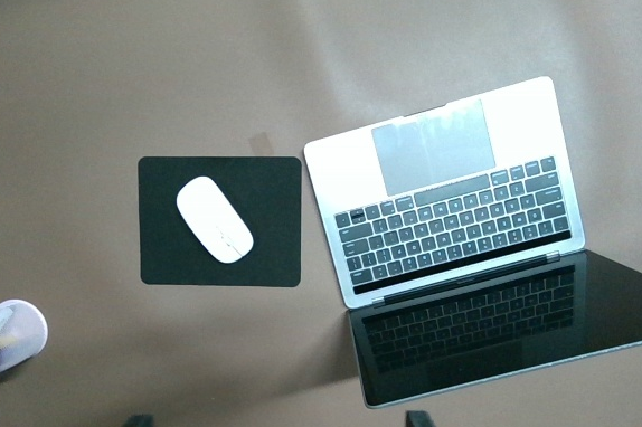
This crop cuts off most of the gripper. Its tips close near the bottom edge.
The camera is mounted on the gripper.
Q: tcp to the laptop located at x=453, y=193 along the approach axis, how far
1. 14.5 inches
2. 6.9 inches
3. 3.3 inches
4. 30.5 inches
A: 1
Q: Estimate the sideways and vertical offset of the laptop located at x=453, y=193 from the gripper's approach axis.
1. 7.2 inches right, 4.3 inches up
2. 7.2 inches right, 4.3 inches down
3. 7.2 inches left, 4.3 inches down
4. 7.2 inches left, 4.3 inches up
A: 1
